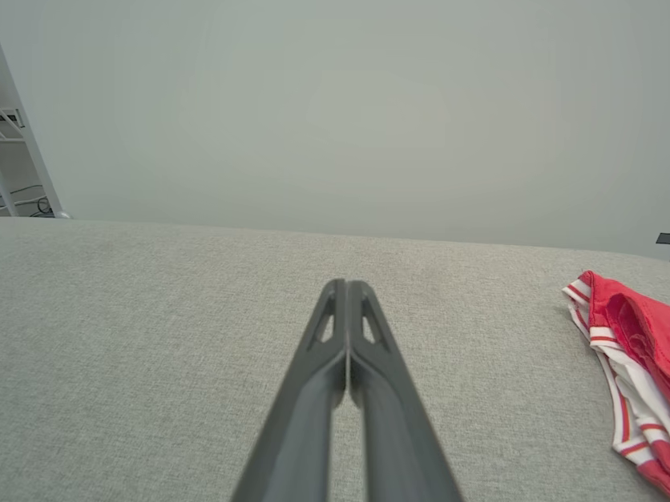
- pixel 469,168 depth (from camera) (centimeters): 64.1
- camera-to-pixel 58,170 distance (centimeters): 80.1
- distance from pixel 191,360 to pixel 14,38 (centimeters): 75.0
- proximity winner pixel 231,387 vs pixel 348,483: pixel 348,483
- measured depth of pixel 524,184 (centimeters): 63.9
